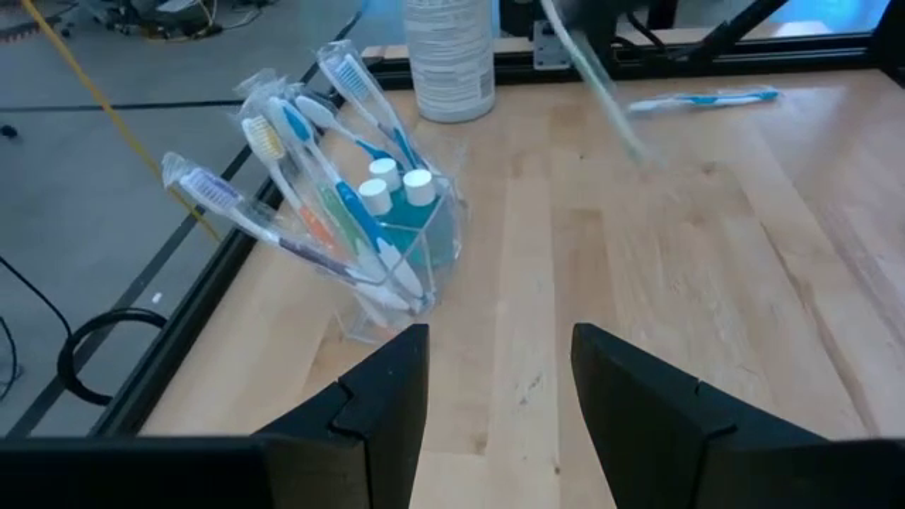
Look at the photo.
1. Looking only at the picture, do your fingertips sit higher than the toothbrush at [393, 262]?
nope
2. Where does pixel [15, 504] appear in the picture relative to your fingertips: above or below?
below
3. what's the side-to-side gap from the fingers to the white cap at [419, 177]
left 4.0 centimeters
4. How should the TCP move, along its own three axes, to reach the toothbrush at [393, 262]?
left 5.7 centimeters, down 6.3 centimeters, forward 22.3 centimeters
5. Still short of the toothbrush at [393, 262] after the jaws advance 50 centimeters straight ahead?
nope
